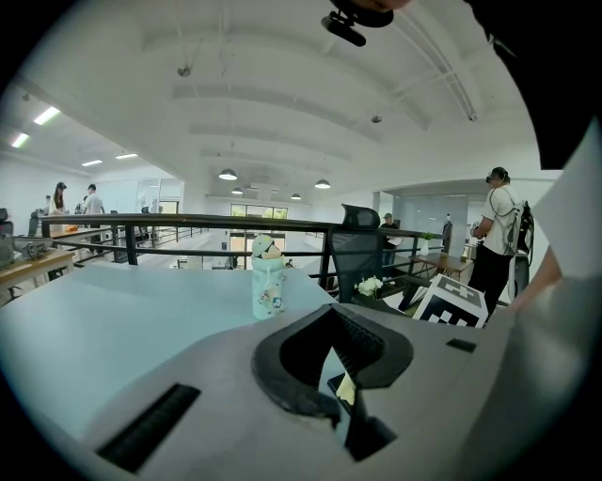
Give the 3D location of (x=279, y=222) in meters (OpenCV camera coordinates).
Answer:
(-0.120, -0.095, 0.923)

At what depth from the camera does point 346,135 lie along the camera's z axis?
3579 millimetres

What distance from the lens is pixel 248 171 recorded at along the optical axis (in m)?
5.404

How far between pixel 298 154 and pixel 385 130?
294.5 centimetres

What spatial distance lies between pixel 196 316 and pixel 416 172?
4797mm

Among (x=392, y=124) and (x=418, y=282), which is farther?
(x=392, y=124)

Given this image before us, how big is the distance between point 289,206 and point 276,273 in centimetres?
655.7

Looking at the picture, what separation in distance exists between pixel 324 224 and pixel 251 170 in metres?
5.549

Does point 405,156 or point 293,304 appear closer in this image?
point 293,304

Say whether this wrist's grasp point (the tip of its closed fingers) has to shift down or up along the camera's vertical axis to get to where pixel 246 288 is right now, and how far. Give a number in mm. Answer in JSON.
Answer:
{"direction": "down", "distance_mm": 148}

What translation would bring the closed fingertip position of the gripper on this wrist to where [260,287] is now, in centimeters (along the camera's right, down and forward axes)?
(-10.0, 7.0, 21.5)

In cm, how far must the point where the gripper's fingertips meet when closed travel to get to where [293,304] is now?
36.8

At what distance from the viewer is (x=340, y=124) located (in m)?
3.162

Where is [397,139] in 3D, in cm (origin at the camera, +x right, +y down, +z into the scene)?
(296.4, -290.1, 318.7)

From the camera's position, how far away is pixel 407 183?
328.3cm

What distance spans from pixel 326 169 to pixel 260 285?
6281mm

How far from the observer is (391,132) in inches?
120.00

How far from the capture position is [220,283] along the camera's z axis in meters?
0.515

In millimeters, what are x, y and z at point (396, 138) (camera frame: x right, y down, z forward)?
(2945, -2938, 3197)

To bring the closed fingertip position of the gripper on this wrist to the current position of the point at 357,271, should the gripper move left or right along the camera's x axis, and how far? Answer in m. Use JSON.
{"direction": "right", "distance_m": 0.375}

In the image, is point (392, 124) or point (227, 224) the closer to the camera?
point (227, 224)

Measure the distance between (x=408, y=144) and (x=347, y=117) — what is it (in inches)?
74.24

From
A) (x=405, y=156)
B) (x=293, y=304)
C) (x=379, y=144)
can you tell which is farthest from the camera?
(x=379, y=144)

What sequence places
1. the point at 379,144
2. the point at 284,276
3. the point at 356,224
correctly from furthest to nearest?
the point at 379,144 → the point at 356,224 → the point at 284,276

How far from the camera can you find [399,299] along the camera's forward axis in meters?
1.564

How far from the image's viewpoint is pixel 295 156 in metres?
4.808

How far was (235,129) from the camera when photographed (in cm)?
330.3
